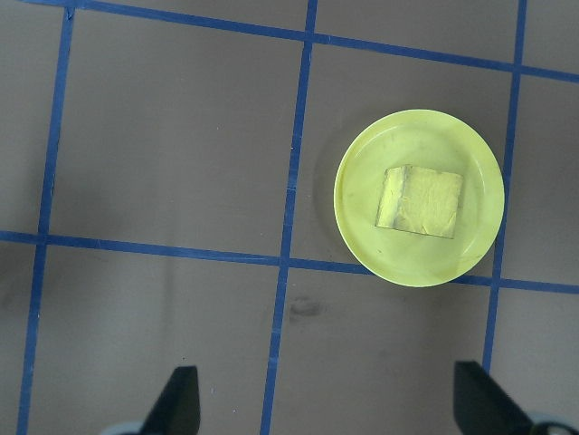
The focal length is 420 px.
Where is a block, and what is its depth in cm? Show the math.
Pixel: (419, 199)
Endpoints: (382, 194), (457, 206)
Size in the image = √((457 − 382)² + (206 − 194)²) = 76 px
Actual size ≈ 7.4 cm
Depth = focal length × actual size / size in the image = 420 × 7.4 / 76 = 40.9 cm
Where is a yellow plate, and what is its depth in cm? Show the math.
Pixel: (431, 140)
Endpoints: (418, 110), (418, 285)
Size in the image = 285 − 110 = 175 px
Actual size ≈ 18.4 cm
Depth = focal length × actual size / size in the image = 420 × 18.4 / 175 = 44.2 cm
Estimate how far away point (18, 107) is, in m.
0.411
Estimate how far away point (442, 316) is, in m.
0.458
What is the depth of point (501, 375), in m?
0.466
